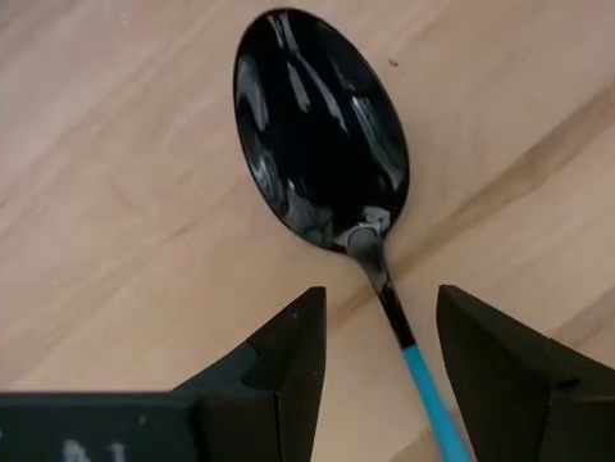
spoon pixel: x=318, y=128
range the surface at x=229, y=177 to the surface at x=281, y=209: 2 centimeters
